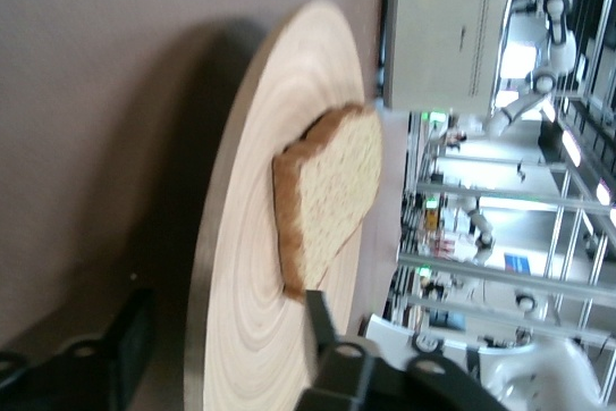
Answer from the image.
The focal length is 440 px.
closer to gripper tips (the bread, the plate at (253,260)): The plate.
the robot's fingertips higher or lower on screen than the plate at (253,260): Lower.
